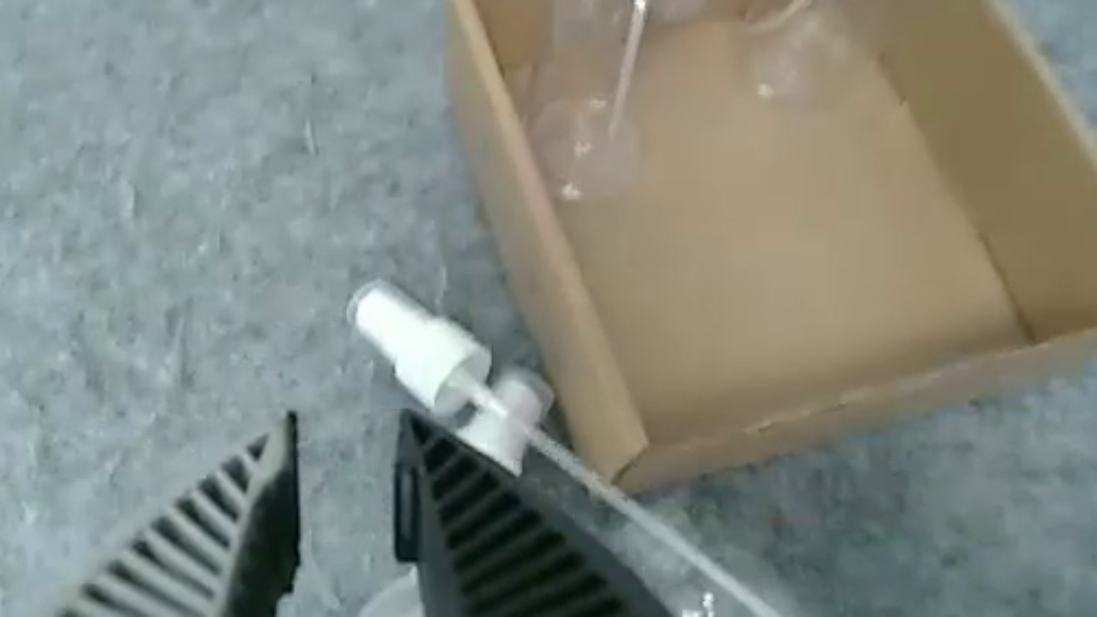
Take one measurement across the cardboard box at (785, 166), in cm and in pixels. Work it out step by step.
Physical size ≈ 16.1 cm
Opposite edges: (501, 249), (1058, 88)
Apparent size = √((1058 − 501)² + (249 − 88)²) = 580 px
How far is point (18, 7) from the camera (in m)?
0.349
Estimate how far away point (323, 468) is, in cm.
28.0
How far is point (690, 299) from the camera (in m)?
0.308
